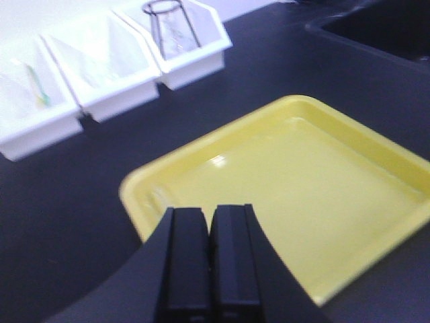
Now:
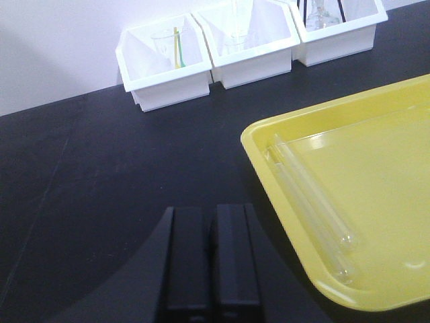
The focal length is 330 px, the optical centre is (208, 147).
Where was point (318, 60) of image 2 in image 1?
[181, 83]
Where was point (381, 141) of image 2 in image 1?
[237, 175]
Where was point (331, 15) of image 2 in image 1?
[185, 36]
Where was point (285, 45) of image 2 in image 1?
[147, 76]
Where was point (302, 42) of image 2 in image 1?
[161, 73]
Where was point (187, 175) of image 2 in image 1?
[75, 241]
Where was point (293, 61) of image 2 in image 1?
[159, 85]
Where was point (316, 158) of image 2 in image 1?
[189, 201]
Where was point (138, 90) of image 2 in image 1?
[2, 143]
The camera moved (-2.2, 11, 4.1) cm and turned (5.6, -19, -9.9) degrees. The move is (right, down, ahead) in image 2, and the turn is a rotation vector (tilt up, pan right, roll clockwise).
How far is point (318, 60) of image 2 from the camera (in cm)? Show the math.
Same point in image 1: (181, 83)
Lens distortion: small
With the camera's turn undone = (181, 83) rotated by (-5.6, 19, 9.9) degrees = (300, 120)
Shift in y = 120 - 60 = 60 px
Pixels from centre = 120 - 147 = -27 px
Depth = (focal length * move down - pixels from centre * move ahead) / shift = (330 * 11 - (-27) * 4.1) / 60 = (3630 - (-110.7)) / 60 = 3740.7 / 60 = 62.3 cm
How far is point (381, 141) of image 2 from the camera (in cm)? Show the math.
Same point in image 1: (237, 175)
Lens distortion: small
With the camera's turn undone = (237, 175) rotated by (-5.6, 19, 9.9) degrees = (347, 227)
Shift in y = 227 - 141 = 86 px
Pixels from centre = 227 - 147 = 80 px
Depth = (focal length * move down - pixels from centre * move ahead) / shift = (330 * 11 - 80 * 4.1) / 86 = (3630 - 328) / 86 = 3302 / 86 = 38.4 cm
